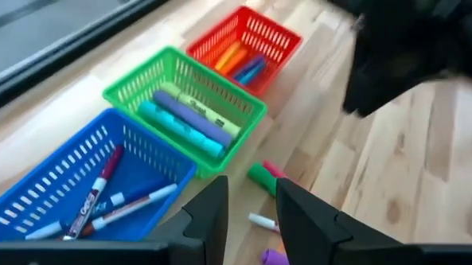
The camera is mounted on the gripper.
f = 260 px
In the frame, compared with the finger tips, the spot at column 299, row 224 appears lower.
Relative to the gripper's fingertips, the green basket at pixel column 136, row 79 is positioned 4.9 inches left, 1.0 inches up and 8.4 inches forward.
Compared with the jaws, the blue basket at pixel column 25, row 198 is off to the left.
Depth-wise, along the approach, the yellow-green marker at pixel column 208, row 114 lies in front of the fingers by 9.0 inches.
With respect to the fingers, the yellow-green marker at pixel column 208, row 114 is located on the left.
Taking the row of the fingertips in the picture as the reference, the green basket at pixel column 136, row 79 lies above it.
